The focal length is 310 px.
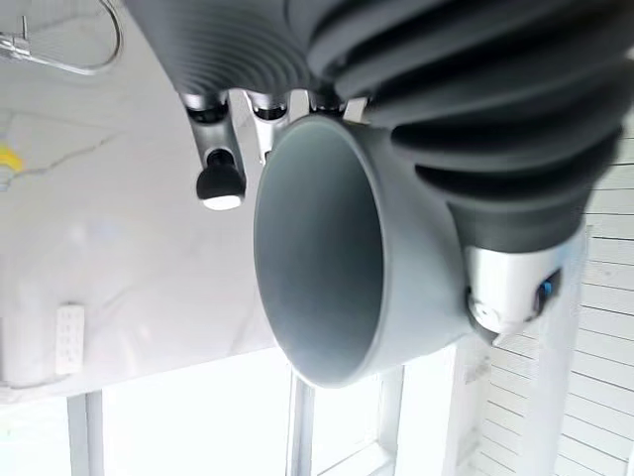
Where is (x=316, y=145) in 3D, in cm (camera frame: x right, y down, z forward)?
(-0.2, -3.9, 11.0)

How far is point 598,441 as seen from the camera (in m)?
1.59

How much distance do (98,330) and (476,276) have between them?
114.2 cm

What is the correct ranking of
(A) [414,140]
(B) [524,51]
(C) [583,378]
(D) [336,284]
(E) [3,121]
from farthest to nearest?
(C) [583,378] > (E) [3,121] > (D) [336,284] > (A) [414,140] > (B) [524,51]

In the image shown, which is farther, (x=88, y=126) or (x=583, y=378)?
(x=583, y=378)

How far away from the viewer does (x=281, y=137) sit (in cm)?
11.5

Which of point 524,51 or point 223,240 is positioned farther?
point 223,240

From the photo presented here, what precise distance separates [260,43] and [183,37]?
0.65 inches

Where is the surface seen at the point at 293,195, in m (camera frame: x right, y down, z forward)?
(-0.012, -0.025, 0.132)

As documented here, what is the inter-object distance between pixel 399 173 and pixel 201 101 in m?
0.07

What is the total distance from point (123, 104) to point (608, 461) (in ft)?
8.64

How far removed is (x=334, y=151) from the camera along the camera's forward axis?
111mm

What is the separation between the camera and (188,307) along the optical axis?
1116 millimetres

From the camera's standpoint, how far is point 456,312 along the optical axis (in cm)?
8.9

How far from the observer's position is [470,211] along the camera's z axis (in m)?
0.07

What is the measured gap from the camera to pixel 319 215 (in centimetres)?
13.8

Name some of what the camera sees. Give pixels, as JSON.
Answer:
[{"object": "cup", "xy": [346, 247]}]

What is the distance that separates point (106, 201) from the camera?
91.4 cm
